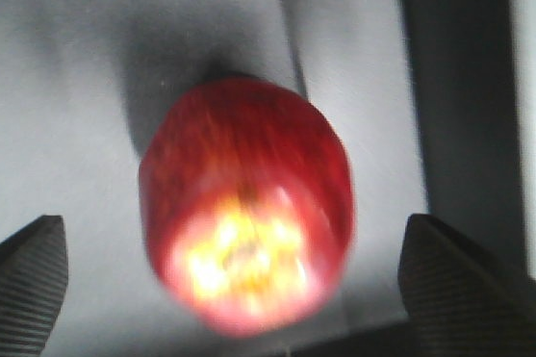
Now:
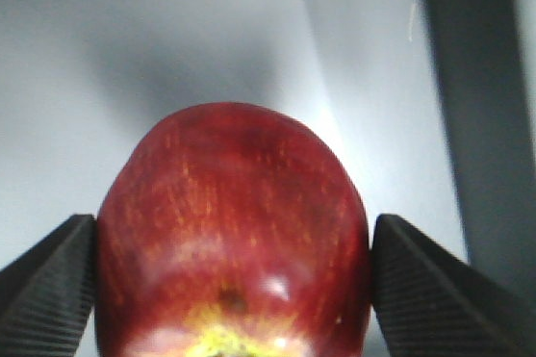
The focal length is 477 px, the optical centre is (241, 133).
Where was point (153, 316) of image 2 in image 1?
moved
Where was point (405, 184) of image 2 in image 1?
[365, 143]
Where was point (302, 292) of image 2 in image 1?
moved
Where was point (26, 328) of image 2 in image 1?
on the gripper
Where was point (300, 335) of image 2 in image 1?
moved
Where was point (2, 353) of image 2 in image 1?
on the gripper
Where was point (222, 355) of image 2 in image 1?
moved
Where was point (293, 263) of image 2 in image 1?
moved
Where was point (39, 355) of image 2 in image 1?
on the gripper
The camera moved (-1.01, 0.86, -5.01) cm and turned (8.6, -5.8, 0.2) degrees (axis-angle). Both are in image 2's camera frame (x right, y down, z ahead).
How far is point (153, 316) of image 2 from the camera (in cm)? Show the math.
Match in image 1: it moved, so can't triangulate
Depth by eye ≈ 9.6 cm
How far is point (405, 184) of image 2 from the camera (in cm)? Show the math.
Match in image 1: (365, 143)
Lens distortion: small
Without the rotation = (365, 143) rotated by (-8.6, 5.8, -0.2) degrees = (421, 216)
Shift in y = 216 - 184 = 32 px
Pixels from centre = 216 - 133 = 83 px
Depth = (focal length * move down - pixels from centre * move ahead) / shift = (477 * 0.86 - 83 * (-5.01)) / 32 = (410.22 - (-415.83)) / 32 = 826.05 / 32 = 25.8 cm
